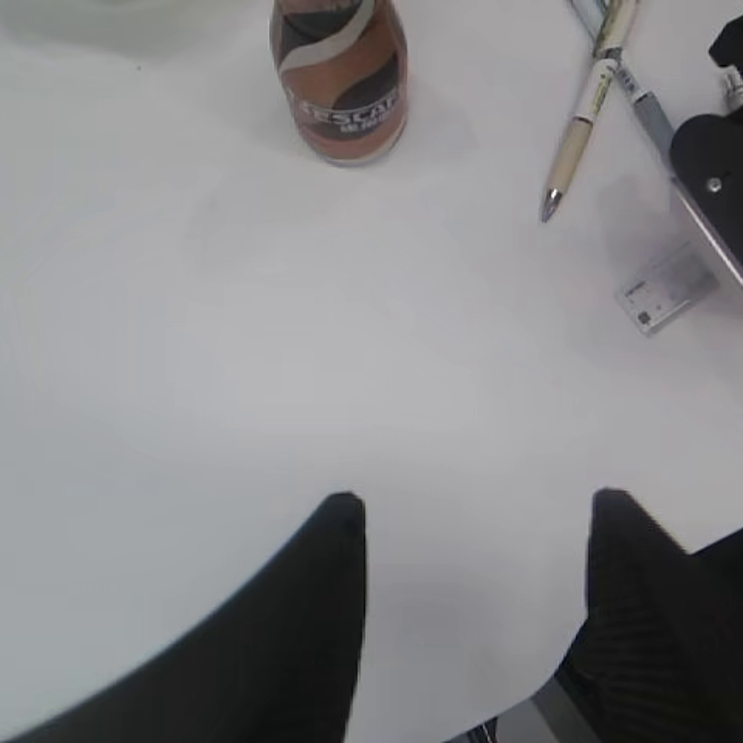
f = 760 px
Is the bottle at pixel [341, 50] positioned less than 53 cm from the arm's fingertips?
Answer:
yes
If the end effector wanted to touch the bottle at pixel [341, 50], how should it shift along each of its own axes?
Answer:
5.1 cm left / 7.3 cm up / 21.6 cm forward
